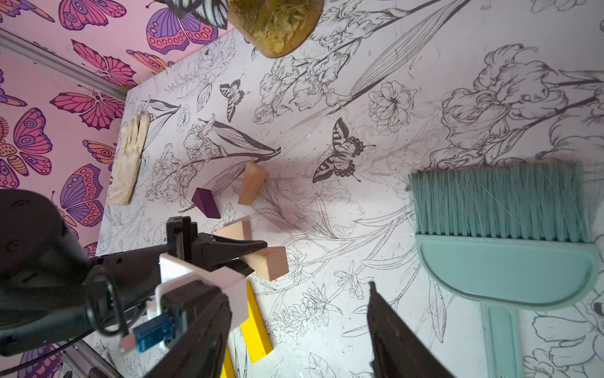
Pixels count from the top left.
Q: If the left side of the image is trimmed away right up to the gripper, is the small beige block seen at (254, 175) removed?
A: yes
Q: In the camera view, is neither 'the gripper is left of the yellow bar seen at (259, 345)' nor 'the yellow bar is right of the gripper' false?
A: no
